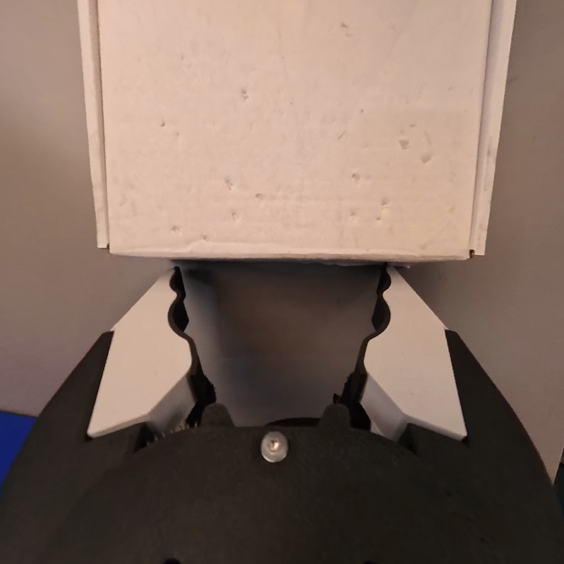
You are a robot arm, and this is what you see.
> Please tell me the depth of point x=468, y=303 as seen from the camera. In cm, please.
14.8 cm.
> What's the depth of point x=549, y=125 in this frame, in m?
0.135 m.
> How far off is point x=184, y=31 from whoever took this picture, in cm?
8.8 cm.
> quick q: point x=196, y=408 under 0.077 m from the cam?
No.
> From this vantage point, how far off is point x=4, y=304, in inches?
6.2 in.
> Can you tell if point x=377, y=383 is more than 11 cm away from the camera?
No.
